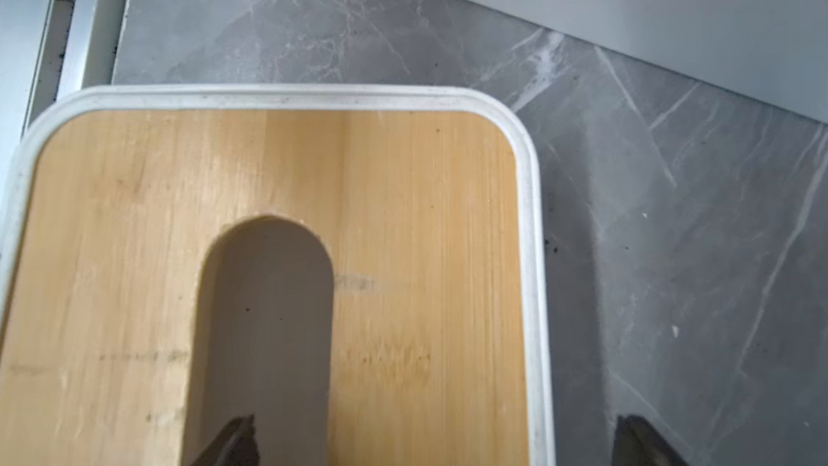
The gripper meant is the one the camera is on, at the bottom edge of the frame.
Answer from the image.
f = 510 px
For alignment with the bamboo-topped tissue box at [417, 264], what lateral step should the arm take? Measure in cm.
left by 0.5 cm

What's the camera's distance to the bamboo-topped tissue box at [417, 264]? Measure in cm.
11.7 cm

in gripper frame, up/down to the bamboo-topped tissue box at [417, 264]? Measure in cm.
up by 1.5 cm

